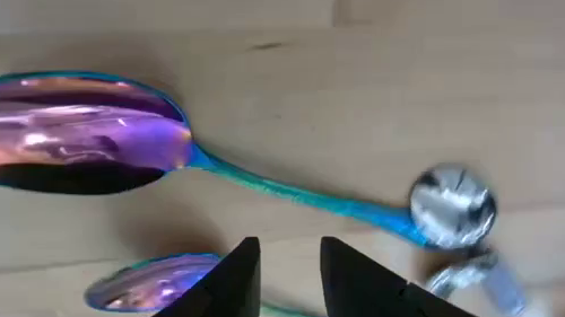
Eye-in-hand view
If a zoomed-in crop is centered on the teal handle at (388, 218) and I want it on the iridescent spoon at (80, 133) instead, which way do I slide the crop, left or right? left
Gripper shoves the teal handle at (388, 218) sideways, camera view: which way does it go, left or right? right
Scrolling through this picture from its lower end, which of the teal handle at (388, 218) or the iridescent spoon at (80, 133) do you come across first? the teal handle
